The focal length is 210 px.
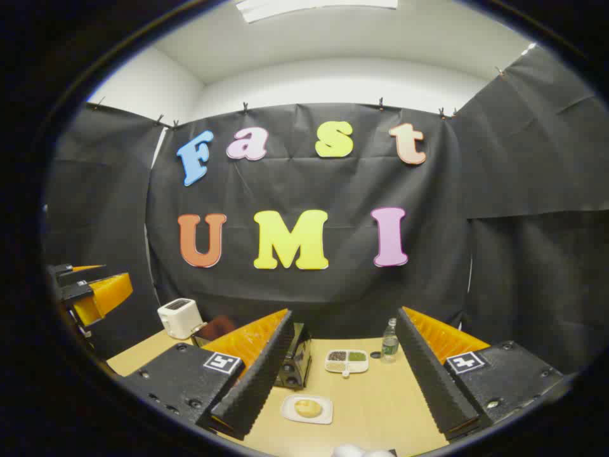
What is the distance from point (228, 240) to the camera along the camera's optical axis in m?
0.975

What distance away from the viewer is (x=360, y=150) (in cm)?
96.2

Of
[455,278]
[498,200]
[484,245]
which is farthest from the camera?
[455,278]

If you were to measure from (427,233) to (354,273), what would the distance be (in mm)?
440

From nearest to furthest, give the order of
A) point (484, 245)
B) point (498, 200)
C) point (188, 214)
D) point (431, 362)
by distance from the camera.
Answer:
point (431, 362), point (498, 200), point (484, 245), point (188, 214)

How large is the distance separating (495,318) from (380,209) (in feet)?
2.798

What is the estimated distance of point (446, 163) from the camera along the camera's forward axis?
0.860 meters

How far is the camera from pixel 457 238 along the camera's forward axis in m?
0.819

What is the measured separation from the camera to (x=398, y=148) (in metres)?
0.916

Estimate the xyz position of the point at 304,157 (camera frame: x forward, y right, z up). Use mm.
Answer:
(997, -10, 416)

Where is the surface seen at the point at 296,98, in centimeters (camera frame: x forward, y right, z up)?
(106.4, -10.1, 96.1)

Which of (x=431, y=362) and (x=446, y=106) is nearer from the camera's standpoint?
(x=431, y=362)

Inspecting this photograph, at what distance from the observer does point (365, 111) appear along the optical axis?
97.6 cm

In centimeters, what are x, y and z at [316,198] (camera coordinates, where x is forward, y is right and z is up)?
(97.7, 5.5, 16.3)

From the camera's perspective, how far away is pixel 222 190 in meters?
0.997

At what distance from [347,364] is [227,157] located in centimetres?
125.1

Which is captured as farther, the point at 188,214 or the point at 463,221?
the point at 188,214

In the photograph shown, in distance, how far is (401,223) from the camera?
0.890m

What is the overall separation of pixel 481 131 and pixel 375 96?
71.0 cm

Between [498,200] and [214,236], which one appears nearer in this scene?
[498,200]

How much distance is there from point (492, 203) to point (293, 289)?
1.054 metres

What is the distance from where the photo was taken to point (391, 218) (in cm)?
90.1

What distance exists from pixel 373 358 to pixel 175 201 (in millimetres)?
1329
